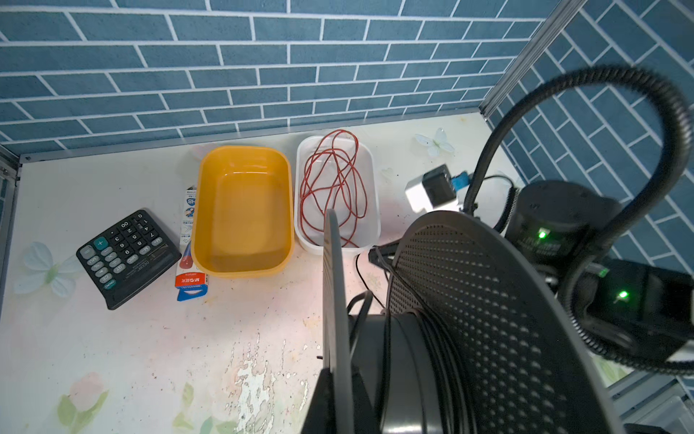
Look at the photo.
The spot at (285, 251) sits 47cm from the camera.
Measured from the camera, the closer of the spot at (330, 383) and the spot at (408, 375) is the spot at (330, 383).
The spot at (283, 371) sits 41cm from the camera.
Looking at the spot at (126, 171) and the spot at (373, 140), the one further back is the spot at (373, 140).
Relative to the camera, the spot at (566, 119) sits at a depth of 62cm.
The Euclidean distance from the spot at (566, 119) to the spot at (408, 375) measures 82cm.
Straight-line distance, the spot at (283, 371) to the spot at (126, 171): 48cm.
